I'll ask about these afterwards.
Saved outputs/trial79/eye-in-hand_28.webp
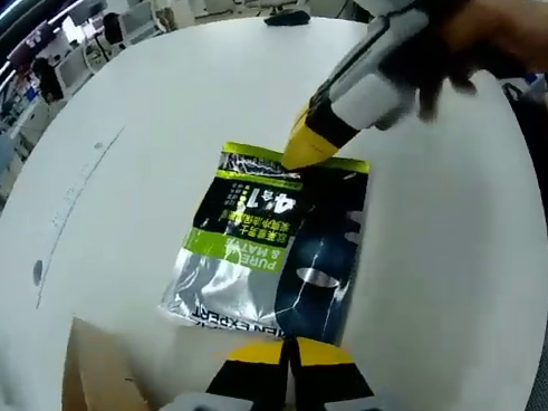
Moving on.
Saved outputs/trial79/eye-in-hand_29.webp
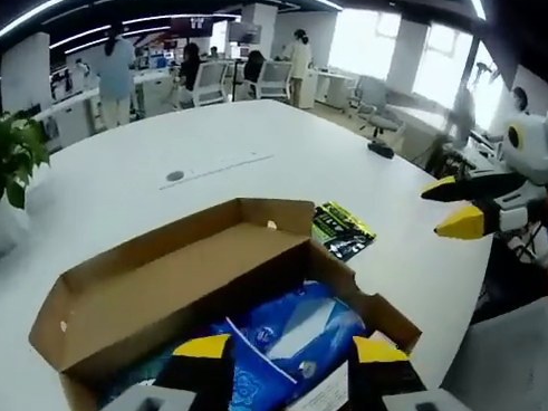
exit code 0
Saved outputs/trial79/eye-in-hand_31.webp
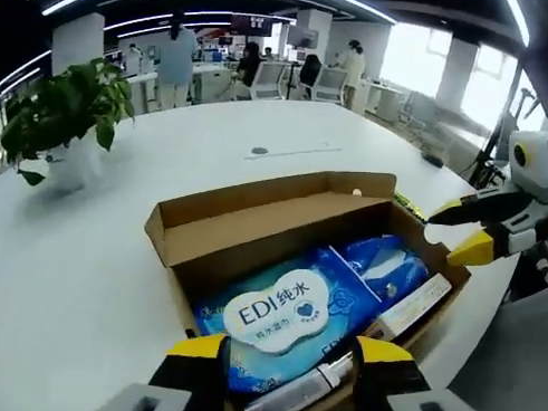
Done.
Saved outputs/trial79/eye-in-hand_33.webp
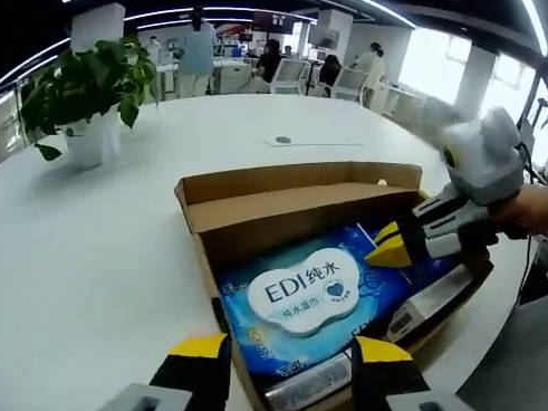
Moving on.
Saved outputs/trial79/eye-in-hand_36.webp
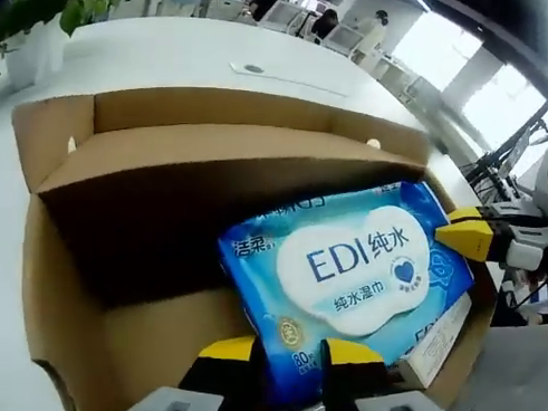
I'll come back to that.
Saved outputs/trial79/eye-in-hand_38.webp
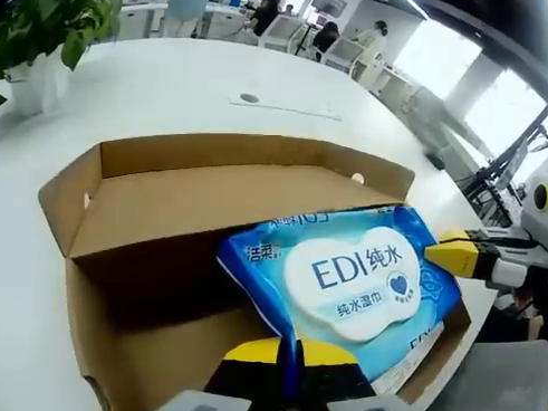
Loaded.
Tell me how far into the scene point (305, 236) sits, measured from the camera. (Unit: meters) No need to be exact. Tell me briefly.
Point (305, 236) lies at roughly 0.15m from the camera.
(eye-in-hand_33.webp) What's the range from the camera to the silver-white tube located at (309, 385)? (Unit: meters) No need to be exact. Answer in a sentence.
The depth at the silver-white tube located at (309, 385) is 0.14m.
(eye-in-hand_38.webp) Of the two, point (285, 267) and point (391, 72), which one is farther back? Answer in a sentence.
Between point (391, 72) and point (285, 267), the one that lies farther from the camera is point (391, 72).
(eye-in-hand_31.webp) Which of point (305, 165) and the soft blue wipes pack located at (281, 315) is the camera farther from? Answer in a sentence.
Looking at point (305, 165) and the soft blue wipes pack located at (281, 315), the one further back is point (305, 165).
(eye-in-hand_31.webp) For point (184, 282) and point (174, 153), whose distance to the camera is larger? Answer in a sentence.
Of point (184, 282) and point (174, 153), the one with the larger depth is point (174, 153).
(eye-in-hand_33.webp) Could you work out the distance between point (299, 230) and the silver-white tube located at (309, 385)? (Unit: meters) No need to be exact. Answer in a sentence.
From point (299, 230) to the silver-white tube located at (309, 385) it is 0.14m.
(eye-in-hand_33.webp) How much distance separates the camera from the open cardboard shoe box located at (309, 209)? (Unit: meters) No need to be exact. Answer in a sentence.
Relative to the camera, the open cardboard shoe box located at (309, 209) sits at a depth of 0.22m.
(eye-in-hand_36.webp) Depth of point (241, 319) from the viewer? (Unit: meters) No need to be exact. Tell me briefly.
The depth at point (241, 319) is 0.14m.
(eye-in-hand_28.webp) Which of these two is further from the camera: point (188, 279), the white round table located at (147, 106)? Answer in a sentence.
Ranking point (188, 279) and the white round table located at (147, 106) by depth, the farther comes out as the white round table located at (147, 106).
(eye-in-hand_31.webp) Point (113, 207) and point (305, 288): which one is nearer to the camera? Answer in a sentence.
Of point (113, 207) and point (305, 288), nearest the camera position is point (305, 288).
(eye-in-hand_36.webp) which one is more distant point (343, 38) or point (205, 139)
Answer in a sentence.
Of point (343, 38) and point (205, 139), the one with the larger depth is point (343, 38).
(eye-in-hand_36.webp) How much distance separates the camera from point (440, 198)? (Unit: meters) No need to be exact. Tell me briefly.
Measured from the camera, point (440, 198) is 0.19m away.
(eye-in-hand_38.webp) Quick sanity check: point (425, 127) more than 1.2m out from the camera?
yep
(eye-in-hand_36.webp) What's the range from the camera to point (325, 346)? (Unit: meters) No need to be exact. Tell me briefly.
In camera coordinates, point (325, 346) has a depth of 0.09m.
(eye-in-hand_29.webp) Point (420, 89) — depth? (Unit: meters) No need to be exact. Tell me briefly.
The depth at point (420, 89) is 3.22m.
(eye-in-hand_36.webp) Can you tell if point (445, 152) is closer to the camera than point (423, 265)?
nope
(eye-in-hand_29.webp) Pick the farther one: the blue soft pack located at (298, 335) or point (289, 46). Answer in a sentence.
Between the blue soft pack located at (298, 335) and point (289, 46), the greater distance from the camera belongs to point (289, 46).
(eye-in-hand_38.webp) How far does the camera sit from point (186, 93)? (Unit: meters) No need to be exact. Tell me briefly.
In camera coordinates, point (186, 93) has a depth of 0.40m.
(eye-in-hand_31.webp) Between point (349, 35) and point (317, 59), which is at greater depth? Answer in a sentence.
Of point (349, 35) and point (317, 59), the more distant from the viewpoint is point (349, 35).
